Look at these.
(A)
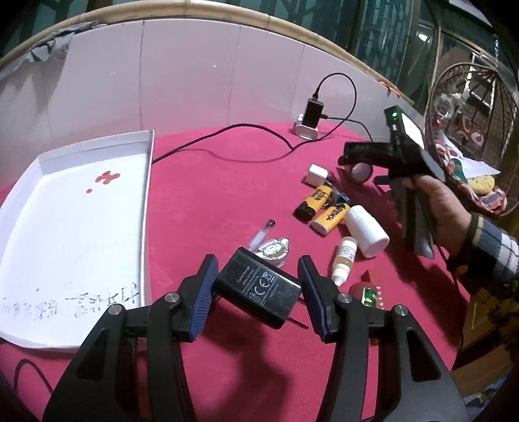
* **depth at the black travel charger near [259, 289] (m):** 0.094
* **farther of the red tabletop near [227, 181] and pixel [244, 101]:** pixel [244, 101]
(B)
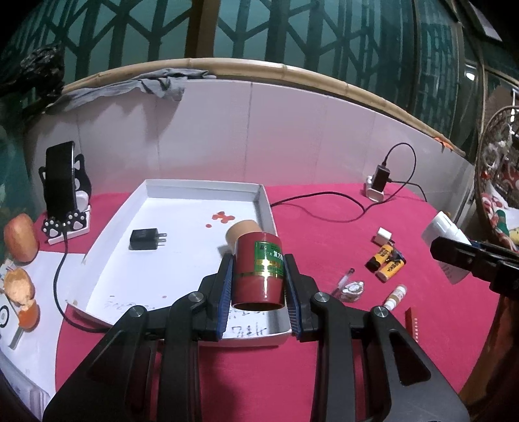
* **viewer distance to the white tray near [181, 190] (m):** 0.392
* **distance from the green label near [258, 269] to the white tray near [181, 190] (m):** 0.342
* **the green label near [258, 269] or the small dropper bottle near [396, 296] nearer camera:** green label
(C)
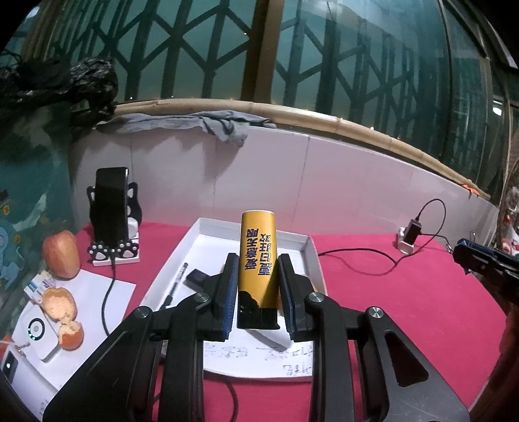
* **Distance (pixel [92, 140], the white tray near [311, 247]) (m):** 0.557
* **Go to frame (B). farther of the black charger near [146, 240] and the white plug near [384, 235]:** white plug
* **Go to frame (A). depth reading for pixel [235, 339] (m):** 0.127
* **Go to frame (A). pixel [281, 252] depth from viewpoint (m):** 0.176
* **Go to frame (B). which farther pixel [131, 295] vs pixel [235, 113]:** pixel [235, 113]
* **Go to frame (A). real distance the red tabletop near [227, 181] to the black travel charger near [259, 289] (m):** 0.196
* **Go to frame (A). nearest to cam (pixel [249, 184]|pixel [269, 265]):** pixel [269, 265]
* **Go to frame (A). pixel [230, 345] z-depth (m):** 0.122
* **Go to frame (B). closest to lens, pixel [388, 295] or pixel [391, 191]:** pixel [388, 295]
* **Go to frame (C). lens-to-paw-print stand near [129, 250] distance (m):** 0.305
